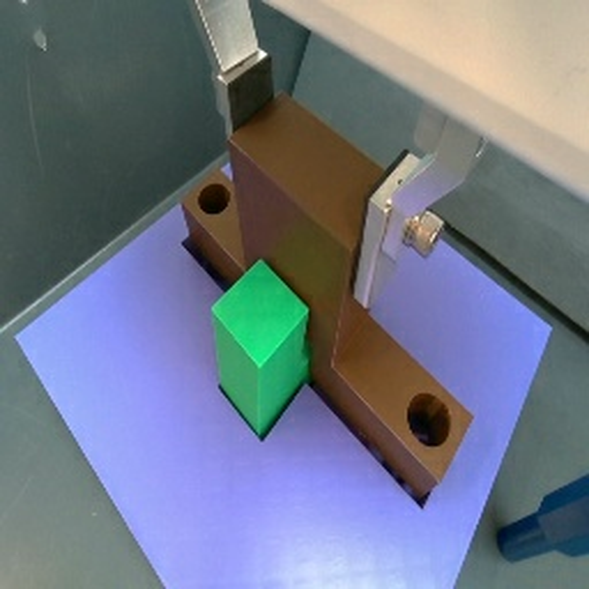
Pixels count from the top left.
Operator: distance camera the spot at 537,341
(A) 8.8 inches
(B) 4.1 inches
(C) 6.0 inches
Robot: A
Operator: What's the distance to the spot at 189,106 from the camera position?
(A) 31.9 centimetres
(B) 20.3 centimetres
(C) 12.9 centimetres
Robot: A
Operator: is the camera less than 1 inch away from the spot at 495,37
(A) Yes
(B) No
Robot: B
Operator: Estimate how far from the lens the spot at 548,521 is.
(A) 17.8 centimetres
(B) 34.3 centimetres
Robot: A
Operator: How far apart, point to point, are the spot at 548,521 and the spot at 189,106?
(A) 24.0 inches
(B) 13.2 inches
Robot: B
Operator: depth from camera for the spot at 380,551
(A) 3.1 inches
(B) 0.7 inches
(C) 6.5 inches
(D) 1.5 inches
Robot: C
